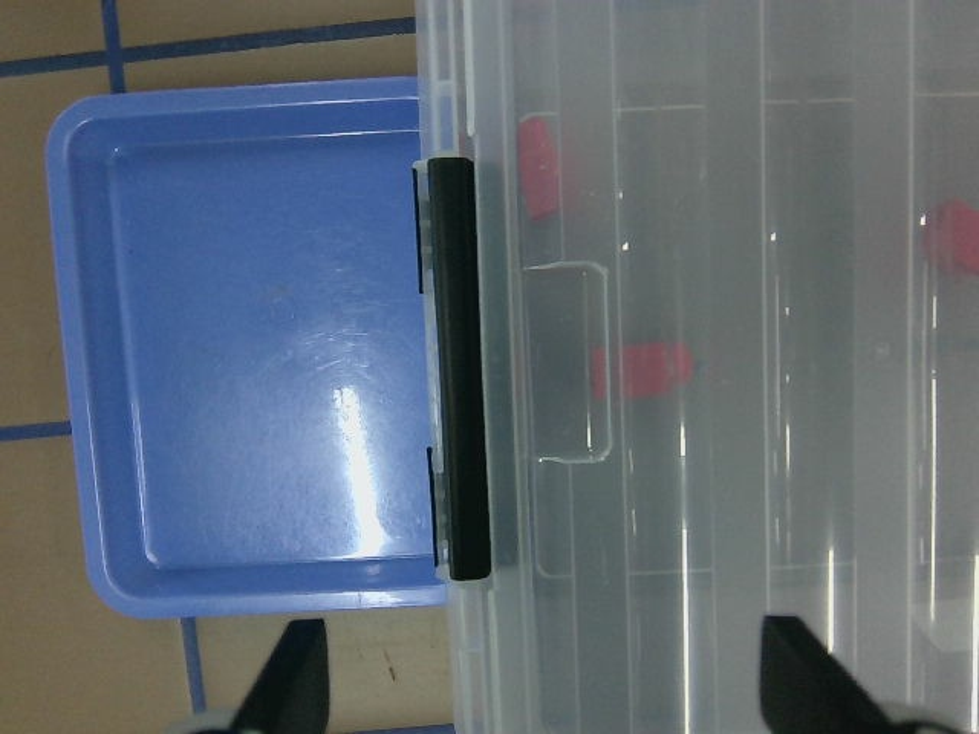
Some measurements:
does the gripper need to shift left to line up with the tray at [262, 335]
yes
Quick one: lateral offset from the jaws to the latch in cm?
left: 2.6cm
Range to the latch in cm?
about 29.7cm
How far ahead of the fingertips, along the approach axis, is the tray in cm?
about 31.4cm
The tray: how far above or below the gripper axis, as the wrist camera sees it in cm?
up: 4.7cm
